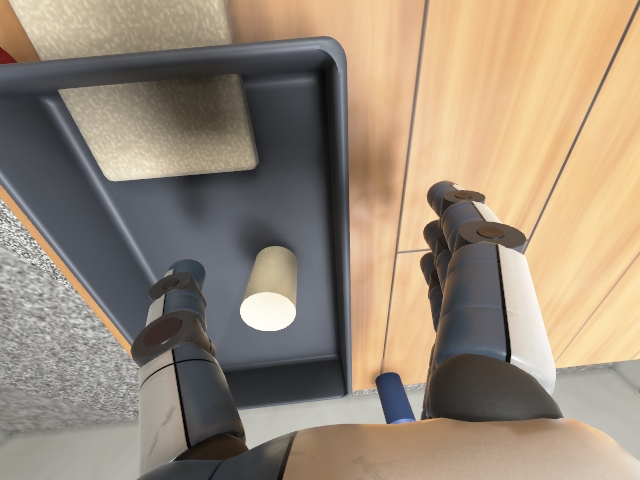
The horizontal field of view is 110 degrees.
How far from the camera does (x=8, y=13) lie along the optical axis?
0.119 metres

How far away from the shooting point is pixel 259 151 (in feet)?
0.512

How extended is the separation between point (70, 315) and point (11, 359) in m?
0.638

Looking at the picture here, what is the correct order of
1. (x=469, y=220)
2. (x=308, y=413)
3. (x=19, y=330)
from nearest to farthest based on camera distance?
(x=469, y=220) → (x=19, y=330) → (x=308, y=413)

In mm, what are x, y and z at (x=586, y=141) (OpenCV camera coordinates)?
(205, -76, 173)

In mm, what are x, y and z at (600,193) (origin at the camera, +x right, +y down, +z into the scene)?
(245, -41, 196)

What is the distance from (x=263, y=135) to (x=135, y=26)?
76 millimetres

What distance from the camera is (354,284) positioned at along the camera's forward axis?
0.230 m

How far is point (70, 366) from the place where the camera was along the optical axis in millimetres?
1476

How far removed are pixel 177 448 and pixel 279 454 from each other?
3.8 cm

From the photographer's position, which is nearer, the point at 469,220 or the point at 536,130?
the point at 469,220

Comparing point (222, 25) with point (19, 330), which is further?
point (19, 330)

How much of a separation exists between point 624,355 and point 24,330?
7.817 feet

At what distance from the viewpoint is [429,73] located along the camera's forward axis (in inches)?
5.69

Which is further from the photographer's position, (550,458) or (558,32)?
(558,32)

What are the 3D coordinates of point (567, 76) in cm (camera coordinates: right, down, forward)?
(16.6, -11.0, 15.1)

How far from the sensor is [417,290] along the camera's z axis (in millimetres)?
240

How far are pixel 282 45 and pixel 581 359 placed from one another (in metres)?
0.535

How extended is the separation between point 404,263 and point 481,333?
18.6 cm

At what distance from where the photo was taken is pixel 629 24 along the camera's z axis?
139 mm

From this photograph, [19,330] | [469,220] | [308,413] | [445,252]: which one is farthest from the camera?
[308,413]

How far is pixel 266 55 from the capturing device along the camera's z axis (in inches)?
3.79

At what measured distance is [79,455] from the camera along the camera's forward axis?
1691mm
